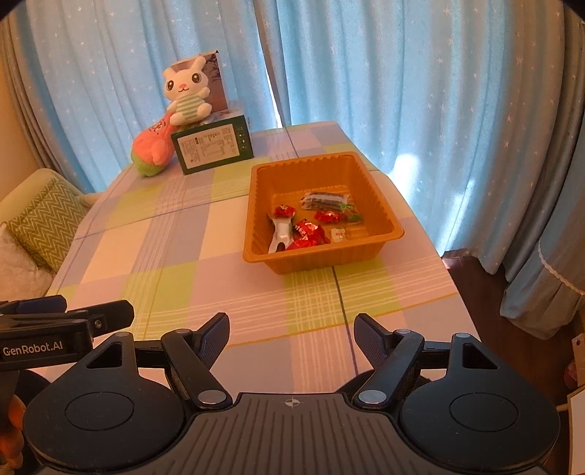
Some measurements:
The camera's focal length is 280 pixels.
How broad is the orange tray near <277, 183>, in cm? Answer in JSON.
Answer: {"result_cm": 21.4}
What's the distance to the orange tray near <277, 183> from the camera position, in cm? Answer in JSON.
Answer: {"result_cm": 54.5}
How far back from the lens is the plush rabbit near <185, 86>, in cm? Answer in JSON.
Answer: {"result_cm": 57.1}
